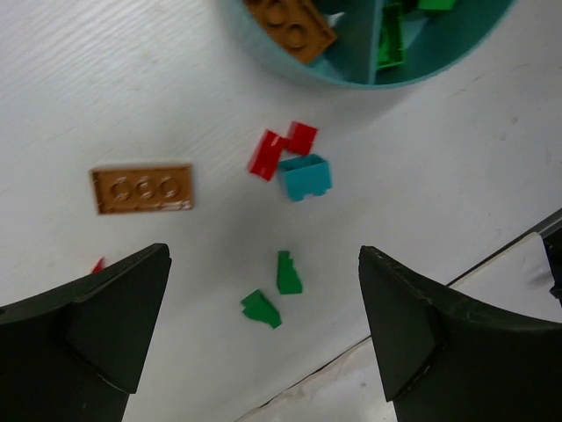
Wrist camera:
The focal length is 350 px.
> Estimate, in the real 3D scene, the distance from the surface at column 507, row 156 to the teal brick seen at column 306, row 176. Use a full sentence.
The distance from the surface at column 507, row 156 to the teal brick seen at column 306, row 176 is 18.7 cm.
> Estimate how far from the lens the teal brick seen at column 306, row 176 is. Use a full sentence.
The camera is separated from the teal brick seen at column 306, row 176 by 23.1 cm.
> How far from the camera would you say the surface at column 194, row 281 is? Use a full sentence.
From the look of it, the surface at column 194, row 281 is 27.7 cm from the camera.
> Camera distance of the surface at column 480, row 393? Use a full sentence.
Relative to the camera, the surface at column 480, row 393 sits at a depth of 6.3 cm.
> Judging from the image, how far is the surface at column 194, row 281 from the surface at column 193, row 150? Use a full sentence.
The direct distance between the surface at column 194, row 281 and the surface at column 193, row 150 works out to 10.5 cm.
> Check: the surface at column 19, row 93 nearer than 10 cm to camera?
no
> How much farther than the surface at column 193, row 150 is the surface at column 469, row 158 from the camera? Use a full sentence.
The surface at column 469, row 158 sits deeper in the scene than the surface at column 193, row 150, by 4.1 cm.
